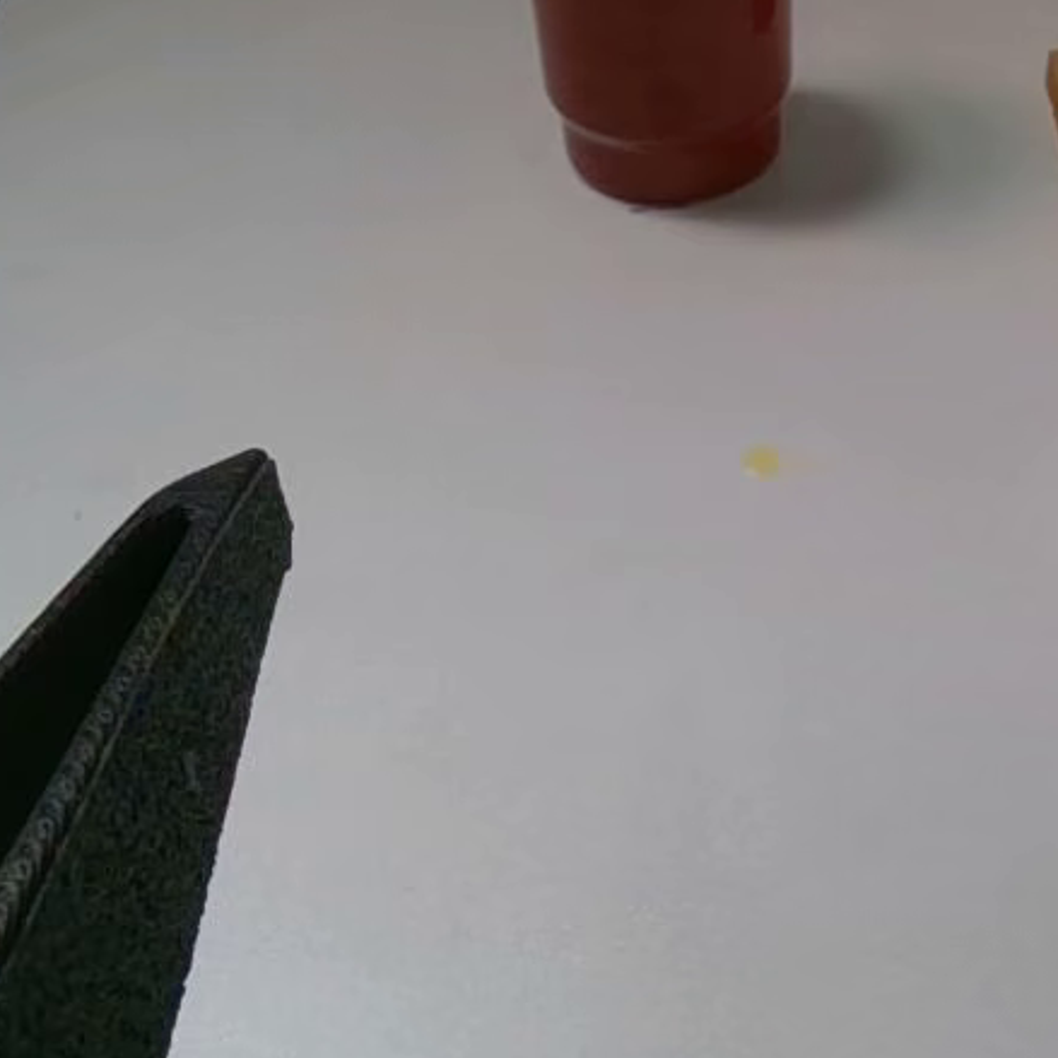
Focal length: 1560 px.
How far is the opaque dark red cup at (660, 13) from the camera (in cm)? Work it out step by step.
Real size ~ 7.3 cm
Opposite edges: (536, 13), (789, 13)
Size in pixels = 789 - 536 = 253 px
Depth = focal length * real size / size in pixels = 1560 * 7.3 / 253 = 45.0 cm
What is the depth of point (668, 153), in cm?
47.2
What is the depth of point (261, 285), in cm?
45.9
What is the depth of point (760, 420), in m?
0.416
